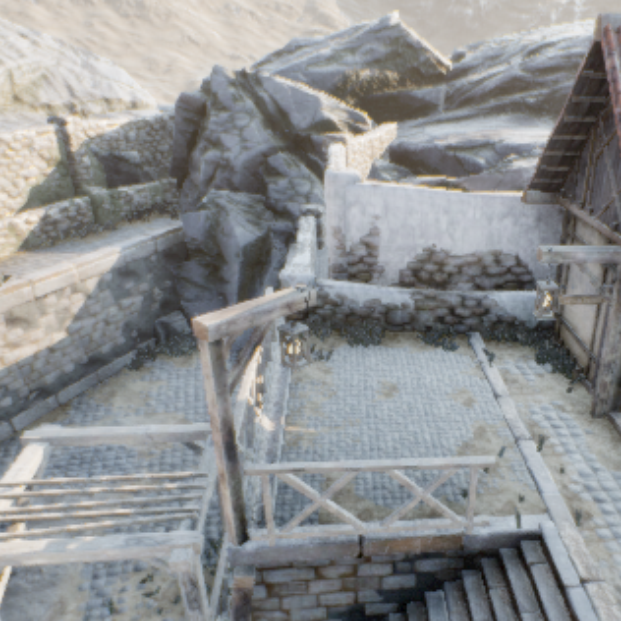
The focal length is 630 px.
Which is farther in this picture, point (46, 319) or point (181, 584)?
point (46, 319)

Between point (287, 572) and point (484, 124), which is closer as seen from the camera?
point (287, 572)

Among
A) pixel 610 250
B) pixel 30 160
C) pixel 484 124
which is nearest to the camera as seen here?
pixel 610 250

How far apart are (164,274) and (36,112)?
10.1 metres

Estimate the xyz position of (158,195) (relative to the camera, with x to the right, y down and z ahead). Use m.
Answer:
(-5.18, -3.97, 25.08)

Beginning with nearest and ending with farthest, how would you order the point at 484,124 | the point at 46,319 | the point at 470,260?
the point at 470,260
the point at 46,319
the point at 484,124

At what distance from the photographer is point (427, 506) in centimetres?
828

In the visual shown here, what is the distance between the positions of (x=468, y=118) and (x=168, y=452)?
17.2 m

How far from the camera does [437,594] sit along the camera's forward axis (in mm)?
8102

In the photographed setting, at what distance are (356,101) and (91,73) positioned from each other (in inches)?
482

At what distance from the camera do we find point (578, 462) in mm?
8925

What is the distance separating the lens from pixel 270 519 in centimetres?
766

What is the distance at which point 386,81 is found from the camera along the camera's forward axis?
91.3 feet

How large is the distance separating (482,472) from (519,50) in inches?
941

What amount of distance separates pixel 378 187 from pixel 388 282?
203cm

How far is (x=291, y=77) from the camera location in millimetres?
26545

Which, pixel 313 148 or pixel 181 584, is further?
pixel 313 148

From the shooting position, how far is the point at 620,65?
835 centimetres

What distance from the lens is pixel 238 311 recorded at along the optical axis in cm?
709

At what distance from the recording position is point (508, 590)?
7.37 meters

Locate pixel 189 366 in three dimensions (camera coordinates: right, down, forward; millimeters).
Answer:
(-3518, 1822, 20364)

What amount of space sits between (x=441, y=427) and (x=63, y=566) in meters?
7.71

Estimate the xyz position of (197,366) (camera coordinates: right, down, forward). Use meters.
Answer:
(-3.29, 1.82, 20.35)
